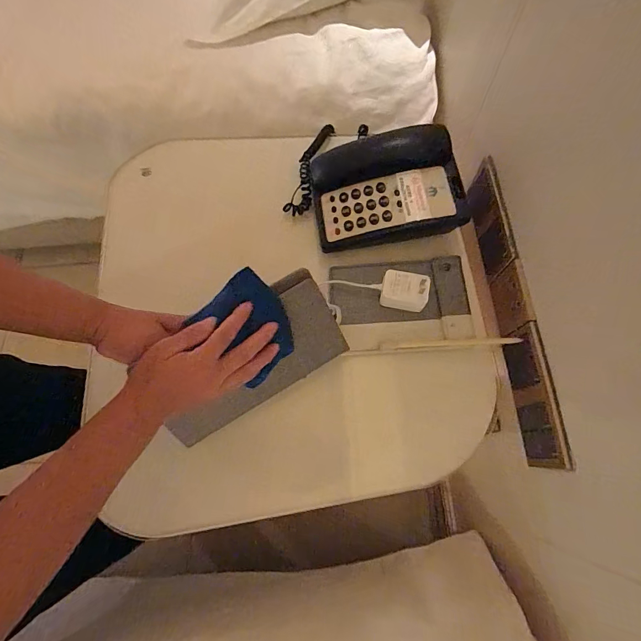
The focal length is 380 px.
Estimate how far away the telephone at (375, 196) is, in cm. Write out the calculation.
Opposite edges: (283, 208), (469, 208)
Physical size across the line of sight ≈ 26.6 cm
Apparent size = 469 - 283 = 186 px
Depth = focal length * physical size / apparent size = 380 * 26.6 / 186 = 54.3 cm
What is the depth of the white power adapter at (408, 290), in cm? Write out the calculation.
Opposite edges: (381, 287), (429, 295)
Physical size across the line of sight ≈ 6.5 cm
Apparent size = sqrt((429 - 381)^2 + (295 - 287)^2) = 49 px
Depth = focal length * physical size / apparent size = 380 * 6.5 / 49 = 50.4 cm
